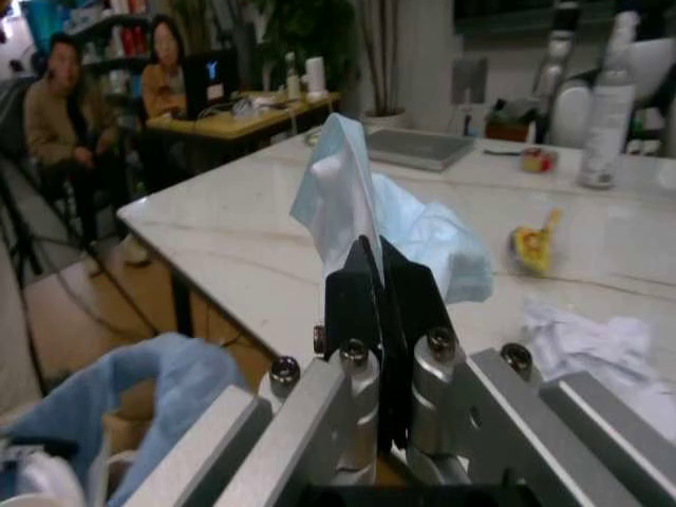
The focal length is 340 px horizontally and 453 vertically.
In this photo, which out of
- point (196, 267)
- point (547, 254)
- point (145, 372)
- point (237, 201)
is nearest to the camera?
point (145, 372)

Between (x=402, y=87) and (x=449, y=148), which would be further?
(x=402, y=87)

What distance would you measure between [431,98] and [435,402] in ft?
9.221

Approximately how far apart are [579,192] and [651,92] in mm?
369

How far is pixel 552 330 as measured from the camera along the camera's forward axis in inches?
11.75

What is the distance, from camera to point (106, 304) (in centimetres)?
204.2

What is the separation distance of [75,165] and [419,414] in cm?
279.0

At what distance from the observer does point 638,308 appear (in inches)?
15.19

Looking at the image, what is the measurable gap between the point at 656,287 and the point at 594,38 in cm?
202.2

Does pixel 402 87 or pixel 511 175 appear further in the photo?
pixel 402 87

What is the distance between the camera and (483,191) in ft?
2.210

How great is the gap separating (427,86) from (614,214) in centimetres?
230.6

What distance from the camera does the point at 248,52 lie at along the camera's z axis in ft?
10.280

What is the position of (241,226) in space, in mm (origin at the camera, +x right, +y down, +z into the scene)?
(-186, -43, 699)

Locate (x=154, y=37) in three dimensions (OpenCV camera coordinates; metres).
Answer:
(-1.140, -1.046, 2.185)

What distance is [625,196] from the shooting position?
0.584 metres

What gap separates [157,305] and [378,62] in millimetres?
2052

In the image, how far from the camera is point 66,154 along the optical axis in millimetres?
2216

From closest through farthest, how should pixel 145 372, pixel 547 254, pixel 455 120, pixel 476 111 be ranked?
pixel 145 372 < pixel 547 254 < pixel 476 111 < pixel 455 120

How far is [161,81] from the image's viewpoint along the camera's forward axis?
223.6cm

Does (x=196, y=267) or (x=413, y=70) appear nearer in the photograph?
(x=196, y=267)

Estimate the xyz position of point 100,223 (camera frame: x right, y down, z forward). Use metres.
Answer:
(-1.742, -0.176, 2.562)

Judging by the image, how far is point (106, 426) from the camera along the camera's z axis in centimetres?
36.9
